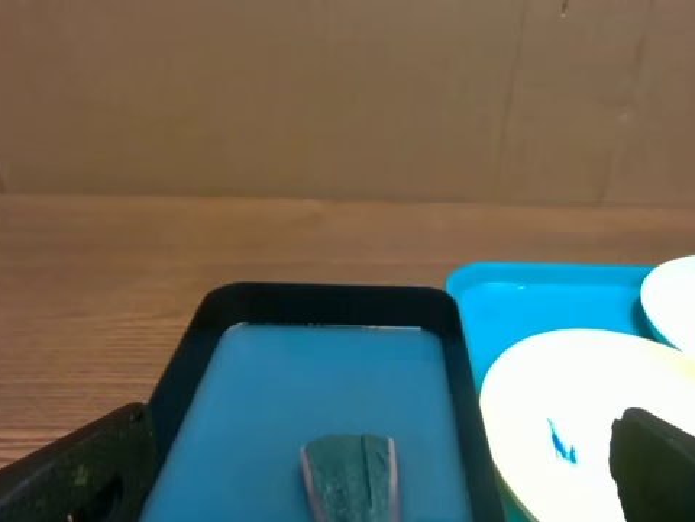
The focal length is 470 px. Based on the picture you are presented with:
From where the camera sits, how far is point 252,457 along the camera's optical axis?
27.9 cm

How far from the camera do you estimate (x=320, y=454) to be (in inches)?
10.01

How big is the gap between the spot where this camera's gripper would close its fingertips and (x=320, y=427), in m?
0.214

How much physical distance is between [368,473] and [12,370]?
27.3cm

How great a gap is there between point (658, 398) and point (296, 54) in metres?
0.479

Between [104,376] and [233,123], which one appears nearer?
[104,376]

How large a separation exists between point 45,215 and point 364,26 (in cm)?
42.7

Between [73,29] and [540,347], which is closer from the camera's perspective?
[540,347]

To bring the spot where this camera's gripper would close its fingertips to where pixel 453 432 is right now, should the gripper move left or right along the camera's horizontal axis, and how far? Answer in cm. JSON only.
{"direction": "right", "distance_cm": 6.0}

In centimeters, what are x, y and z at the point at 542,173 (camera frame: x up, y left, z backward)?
(11.2, -24.9, -58.3)

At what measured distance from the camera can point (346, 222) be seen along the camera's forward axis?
1.816ft

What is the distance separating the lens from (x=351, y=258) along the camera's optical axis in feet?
1.576

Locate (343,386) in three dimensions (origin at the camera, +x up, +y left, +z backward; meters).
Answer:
(-0.086, 0.002, -0.326)

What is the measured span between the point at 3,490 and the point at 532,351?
318mm

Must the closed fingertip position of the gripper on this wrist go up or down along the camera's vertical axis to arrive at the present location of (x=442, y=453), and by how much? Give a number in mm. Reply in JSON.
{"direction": "down", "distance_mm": 81}

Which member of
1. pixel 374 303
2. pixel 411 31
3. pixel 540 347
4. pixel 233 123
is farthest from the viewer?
pixel 233 123

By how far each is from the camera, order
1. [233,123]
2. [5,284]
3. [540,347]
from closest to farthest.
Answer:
1. [540,347]
2. [5,284]
3. [233,123]

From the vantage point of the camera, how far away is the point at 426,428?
0.292 meters

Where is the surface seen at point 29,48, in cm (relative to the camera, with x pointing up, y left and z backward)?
(23.5, 35.0, -54.6)

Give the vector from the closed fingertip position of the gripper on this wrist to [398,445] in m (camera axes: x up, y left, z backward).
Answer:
(-0.078, -0.024, -0.187)

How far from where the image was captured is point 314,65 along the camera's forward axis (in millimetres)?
536

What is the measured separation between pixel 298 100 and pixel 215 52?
10.3cm

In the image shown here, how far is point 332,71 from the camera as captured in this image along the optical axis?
537 mm

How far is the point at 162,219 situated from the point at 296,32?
26.0 cm

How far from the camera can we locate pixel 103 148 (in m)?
0.599

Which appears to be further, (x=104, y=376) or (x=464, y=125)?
(x=464, y=125)

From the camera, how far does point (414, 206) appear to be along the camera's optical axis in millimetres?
590
